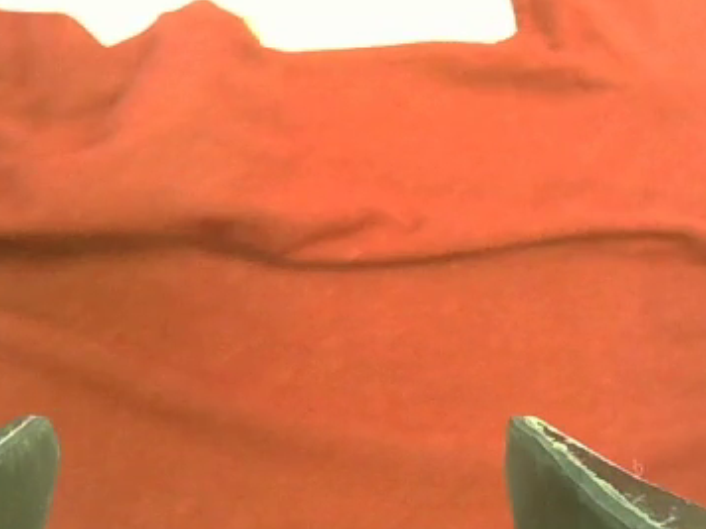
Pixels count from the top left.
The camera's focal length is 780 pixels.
72 cm: is pixel <695, 129> farther than that from the camera? Answer in JSON. Answer: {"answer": false}
Say the depth of pixel <399, 426>. I need it in centimeters. Answer in JSON. Answer: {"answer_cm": 28.7}
What depth would a depth sensor at the camera report for pixel <131, 385>? I need it in centimeters. Answer in JSON. Answer: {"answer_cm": 25.8}
